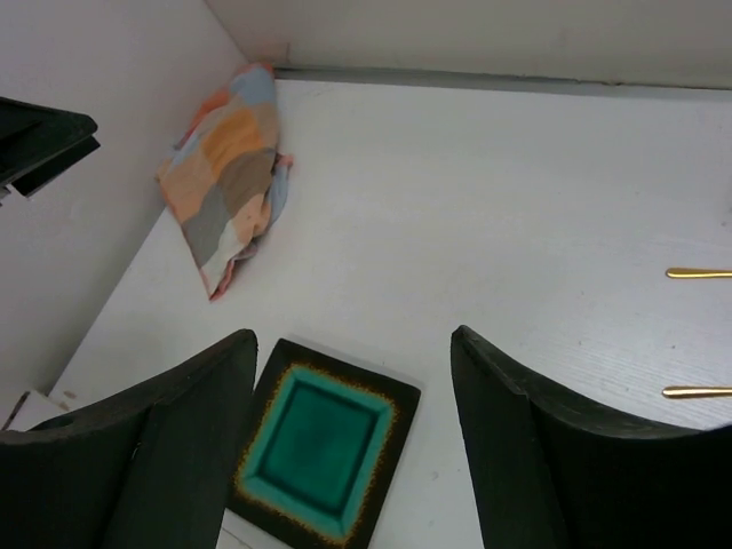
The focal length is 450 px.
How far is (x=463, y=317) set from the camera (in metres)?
0.539

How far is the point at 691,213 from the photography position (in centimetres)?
50.1

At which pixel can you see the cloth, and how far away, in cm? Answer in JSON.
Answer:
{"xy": [225, 172], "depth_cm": 72.4}

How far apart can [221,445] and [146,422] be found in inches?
1.53

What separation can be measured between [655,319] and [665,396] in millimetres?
79

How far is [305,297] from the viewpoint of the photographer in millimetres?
631

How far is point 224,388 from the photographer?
11.4 cm

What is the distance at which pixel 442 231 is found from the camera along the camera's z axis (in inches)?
23.57

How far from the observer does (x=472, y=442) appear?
0.116 metres

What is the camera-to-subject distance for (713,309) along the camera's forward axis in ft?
1.493

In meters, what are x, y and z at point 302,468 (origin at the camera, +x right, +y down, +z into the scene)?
(-0.076, 0.221, 0.522)

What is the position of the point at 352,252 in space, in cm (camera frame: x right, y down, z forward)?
(-2.2, -3.6, 63.6)

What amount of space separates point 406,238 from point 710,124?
1.284ft

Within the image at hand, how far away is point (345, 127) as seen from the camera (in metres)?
0.750

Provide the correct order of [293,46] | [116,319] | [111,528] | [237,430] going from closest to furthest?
[111,528]
[237,430]
[116,319]
[293,46]

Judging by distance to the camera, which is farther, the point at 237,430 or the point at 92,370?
the point at 92,370

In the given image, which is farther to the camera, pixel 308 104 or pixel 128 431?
pixel 308 104

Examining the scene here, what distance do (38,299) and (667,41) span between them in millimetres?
967
